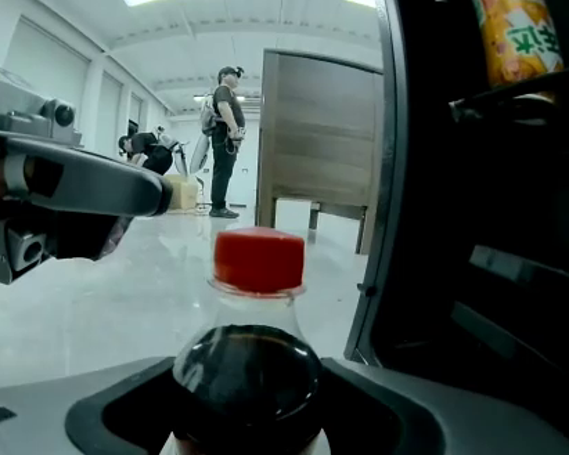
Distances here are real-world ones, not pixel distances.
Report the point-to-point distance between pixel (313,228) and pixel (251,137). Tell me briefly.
Best guess: 4.997 m.
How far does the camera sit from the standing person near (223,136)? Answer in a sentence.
That's 2.064 m.
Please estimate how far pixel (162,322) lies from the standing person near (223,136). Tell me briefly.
About 2.165 m.
